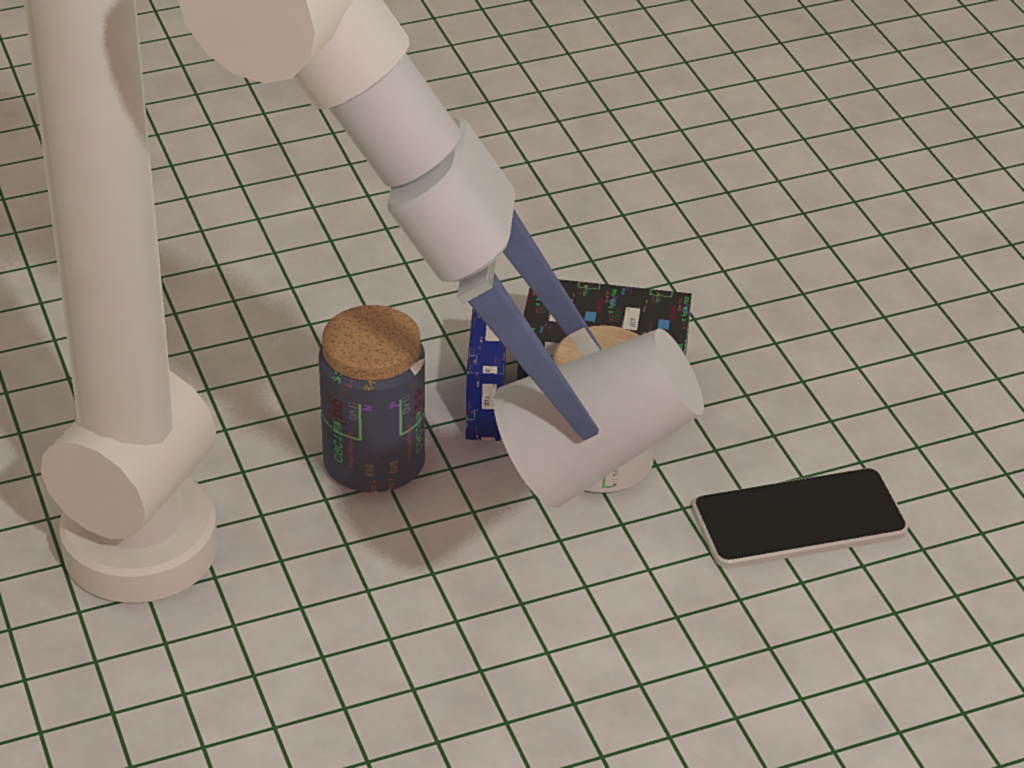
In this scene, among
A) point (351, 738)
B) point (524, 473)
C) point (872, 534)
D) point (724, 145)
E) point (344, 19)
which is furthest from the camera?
point (724, 145)

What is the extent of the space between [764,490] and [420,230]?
552 millimetres

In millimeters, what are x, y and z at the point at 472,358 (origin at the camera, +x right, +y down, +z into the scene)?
(-30, -20, 1787)

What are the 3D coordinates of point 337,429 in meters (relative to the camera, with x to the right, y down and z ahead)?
(-0.130, 0.034, 1.735)

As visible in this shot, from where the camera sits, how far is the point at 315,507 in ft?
5.778

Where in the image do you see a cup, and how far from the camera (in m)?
(619, 401), 1.380 m

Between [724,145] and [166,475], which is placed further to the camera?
[724,145]

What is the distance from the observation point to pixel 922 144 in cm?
213.2

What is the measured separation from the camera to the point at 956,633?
5.508ft

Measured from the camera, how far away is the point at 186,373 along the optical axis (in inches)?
73.72

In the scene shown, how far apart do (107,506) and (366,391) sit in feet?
0.676

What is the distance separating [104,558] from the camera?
5.472ft

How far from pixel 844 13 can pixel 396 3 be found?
0.441 meters

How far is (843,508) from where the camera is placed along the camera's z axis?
1761 millimetres

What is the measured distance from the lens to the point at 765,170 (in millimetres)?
2096

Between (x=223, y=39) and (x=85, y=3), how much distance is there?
14.6cm

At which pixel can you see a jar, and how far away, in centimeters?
(372, 398), 170.3 centimeters

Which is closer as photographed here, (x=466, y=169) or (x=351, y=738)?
(x=466, y=169)

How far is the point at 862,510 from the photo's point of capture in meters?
1.760
